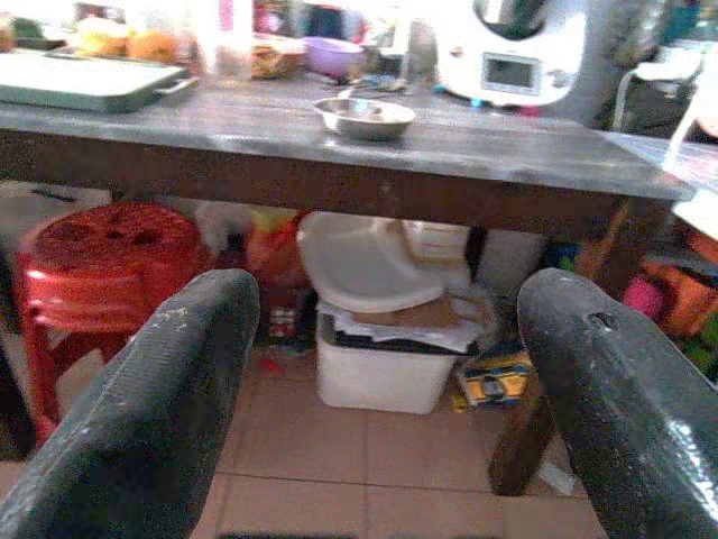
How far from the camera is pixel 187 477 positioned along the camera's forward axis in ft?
0.213

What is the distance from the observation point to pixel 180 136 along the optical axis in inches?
20.53

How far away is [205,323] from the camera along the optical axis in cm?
7.3

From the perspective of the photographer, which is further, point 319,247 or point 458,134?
point 319,247

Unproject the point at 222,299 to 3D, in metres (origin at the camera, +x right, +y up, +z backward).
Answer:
(-0.025, -0.006, -0.081)

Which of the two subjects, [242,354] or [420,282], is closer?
[242,354]

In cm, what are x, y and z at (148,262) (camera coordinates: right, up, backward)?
(-35.6, 0.8, -75.3)

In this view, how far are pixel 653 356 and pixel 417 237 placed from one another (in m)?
1.096

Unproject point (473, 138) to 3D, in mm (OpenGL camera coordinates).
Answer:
(160, 184, -651)

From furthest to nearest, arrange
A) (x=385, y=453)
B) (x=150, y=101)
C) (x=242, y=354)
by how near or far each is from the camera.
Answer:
(x=385, y=453) > (x=150, y=101) > (x=242, y=354)

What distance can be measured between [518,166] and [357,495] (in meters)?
0.736

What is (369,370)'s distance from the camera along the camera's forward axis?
103.3 cm

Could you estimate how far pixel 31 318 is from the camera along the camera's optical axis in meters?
0.742

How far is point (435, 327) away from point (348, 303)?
0.201 meters

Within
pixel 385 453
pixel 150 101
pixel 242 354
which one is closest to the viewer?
pixel 242 354

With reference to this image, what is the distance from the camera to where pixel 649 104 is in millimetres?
927

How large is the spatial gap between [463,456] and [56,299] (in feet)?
2.892

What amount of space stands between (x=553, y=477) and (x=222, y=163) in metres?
0.975

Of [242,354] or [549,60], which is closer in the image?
[242,354]

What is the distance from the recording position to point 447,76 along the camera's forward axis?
0.883 metres

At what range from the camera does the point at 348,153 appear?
53.2 centimetres

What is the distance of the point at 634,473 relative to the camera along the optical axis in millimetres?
60

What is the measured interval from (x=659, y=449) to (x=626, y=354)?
1.4 cm
